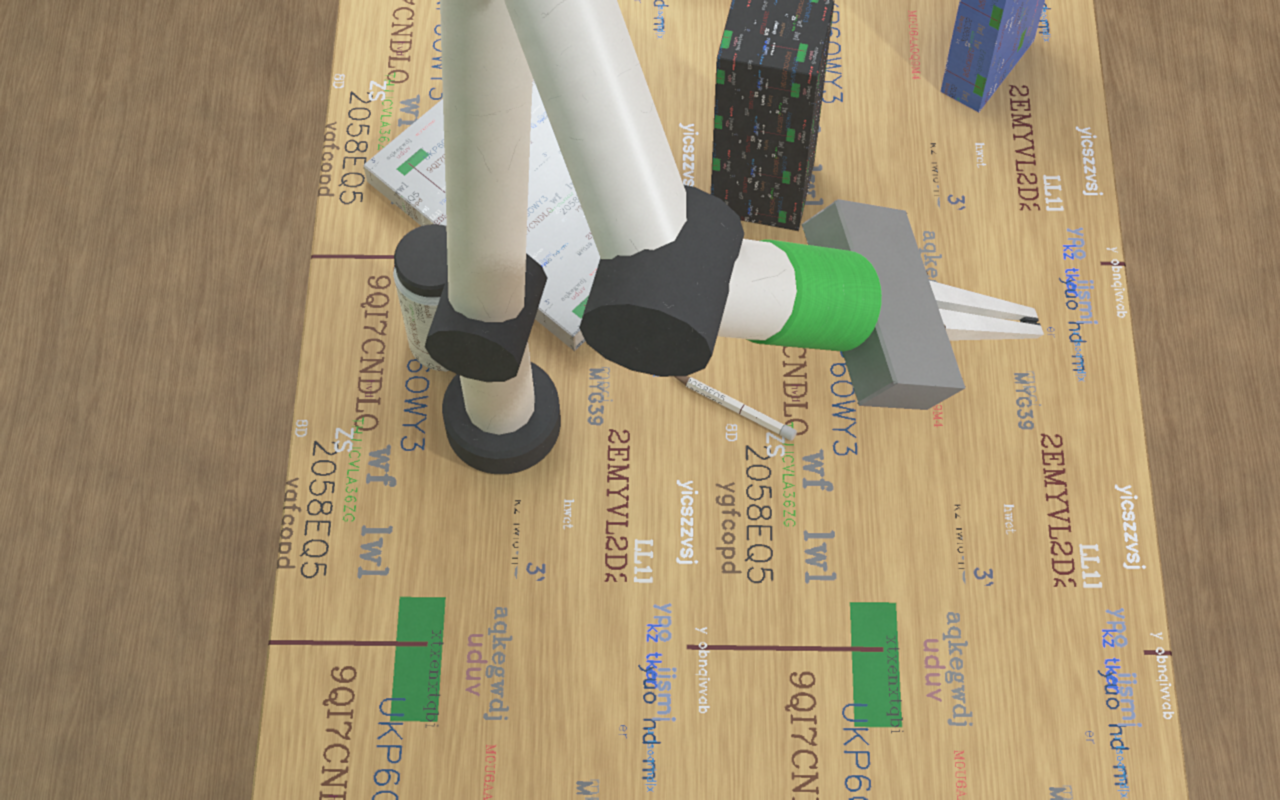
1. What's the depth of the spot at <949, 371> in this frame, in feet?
4 feet or so.
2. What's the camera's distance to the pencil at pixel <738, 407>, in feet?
The depth is 5 feet.
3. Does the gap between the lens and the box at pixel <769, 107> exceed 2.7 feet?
Yes.
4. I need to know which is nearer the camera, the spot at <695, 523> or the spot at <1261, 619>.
Going with the spot at <695, 523>.
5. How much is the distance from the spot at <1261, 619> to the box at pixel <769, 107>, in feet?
About 4 feet.
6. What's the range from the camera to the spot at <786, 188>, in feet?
Depth: 5 feet.
